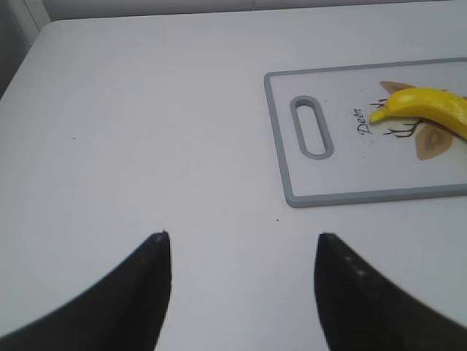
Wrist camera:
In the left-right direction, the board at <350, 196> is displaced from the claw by 4.7in right.
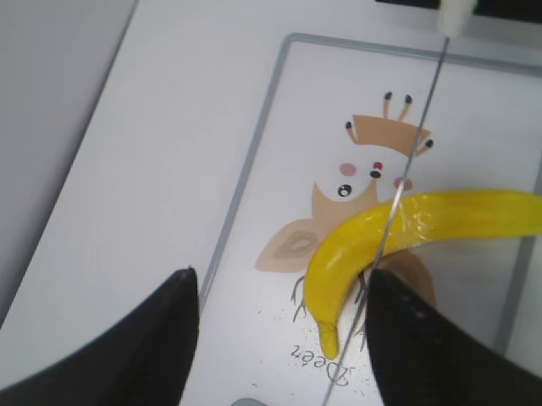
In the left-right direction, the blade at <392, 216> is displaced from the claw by 3.1in right.
